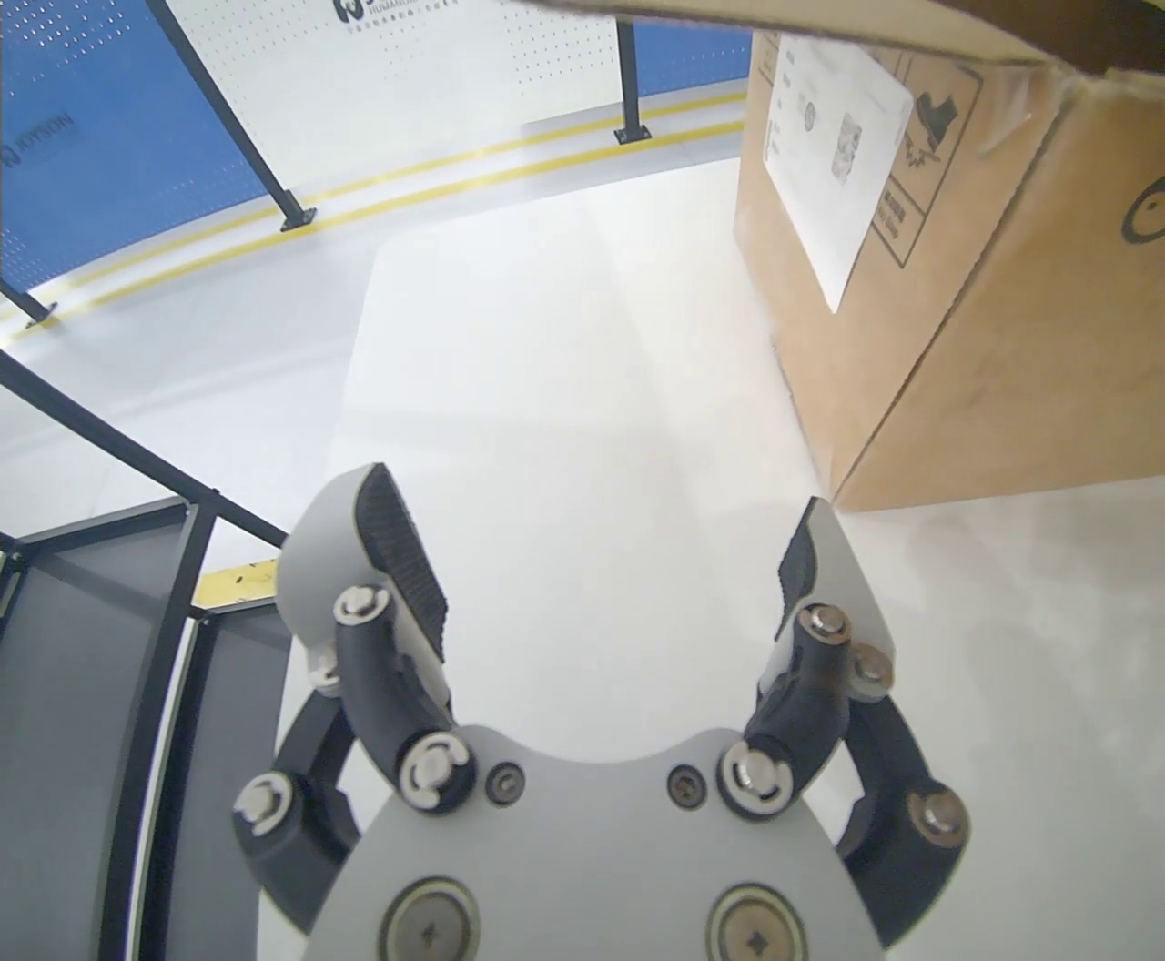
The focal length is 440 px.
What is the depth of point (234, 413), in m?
1.305
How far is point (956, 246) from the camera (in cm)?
10.3
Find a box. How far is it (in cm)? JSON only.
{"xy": [988, 351], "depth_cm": 11.7}
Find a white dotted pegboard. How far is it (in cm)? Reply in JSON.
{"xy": [333, 88], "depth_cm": 173.9}
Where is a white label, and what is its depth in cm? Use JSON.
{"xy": [839, 111], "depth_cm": 14.9}
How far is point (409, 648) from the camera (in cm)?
7.6
